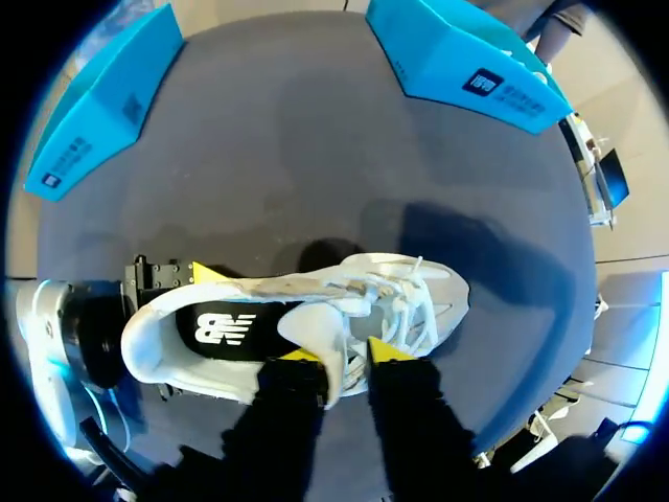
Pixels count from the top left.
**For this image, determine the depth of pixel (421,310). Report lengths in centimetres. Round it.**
around 13 centimetres

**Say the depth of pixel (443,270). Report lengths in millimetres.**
around 179 millimetres

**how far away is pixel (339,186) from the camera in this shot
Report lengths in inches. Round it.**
around 9 inches

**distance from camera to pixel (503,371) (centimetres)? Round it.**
around 25 centimetres

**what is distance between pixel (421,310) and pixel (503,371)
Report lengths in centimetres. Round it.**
around 28 centimetres

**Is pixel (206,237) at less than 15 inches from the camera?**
yes

